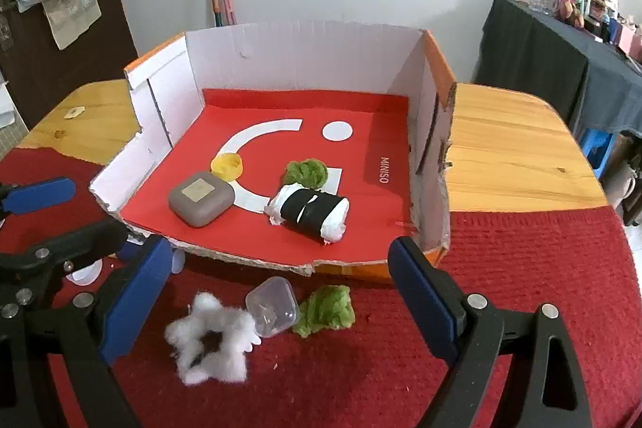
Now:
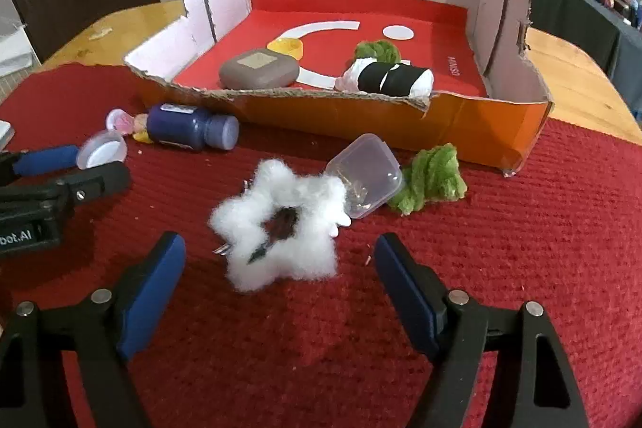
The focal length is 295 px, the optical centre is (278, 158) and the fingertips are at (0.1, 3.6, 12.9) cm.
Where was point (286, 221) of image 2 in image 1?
[215, 339]
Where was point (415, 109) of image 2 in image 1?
[300, 275]
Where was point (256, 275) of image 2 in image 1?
[195, 375]
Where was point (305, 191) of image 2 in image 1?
[224, 322]
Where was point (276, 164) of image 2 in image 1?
[207, 297]
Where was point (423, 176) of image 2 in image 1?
[315, 313]
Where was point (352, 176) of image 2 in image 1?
[267, 303]
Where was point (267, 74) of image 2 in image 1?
[205, 206]
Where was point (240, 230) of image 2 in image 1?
[184, 343]
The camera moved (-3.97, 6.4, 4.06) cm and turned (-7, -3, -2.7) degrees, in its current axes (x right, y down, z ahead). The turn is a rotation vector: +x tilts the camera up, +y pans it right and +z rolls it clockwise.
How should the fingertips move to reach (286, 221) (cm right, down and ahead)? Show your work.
Same point in image 1: (215, 339)
Lens distortion: too large to triangulate
Estimated depth ≈ 13.3 cm
Right of the camera = (x - centre x) · depth / focal length = (286 - 278) · 13.3 / 295 = 0.4 cm
Down from the camera = (y - centre y) · depth / focal length = (221 - 158) · 13.3 / 295 = 2.8 cm
Offset = (right, down, depth) - fingertips = (0.4, 2.8, 13.3) - (0.1, 3.6, 12.9) = (0.3, -0.8, 0.4) cm
Would closing now pinch that exact spot? maybe
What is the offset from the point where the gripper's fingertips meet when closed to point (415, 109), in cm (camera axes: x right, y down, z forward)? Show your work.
Same point in image 1: (300, 275)
Lens distortion: too large to triangulate
Estimated depth ≈ 11.5 cm
Right of the camera ≈ 5.9 cm
Down from the camera ≈ -2.1 cm
Offset = (right, down, depth) - fingertips = (5.9, -2.1, 11.5) - (0.1, 3.6, 12.9) = (5.8, -5.7, -1.4) cm
Would closing now pinch that exact spot? no
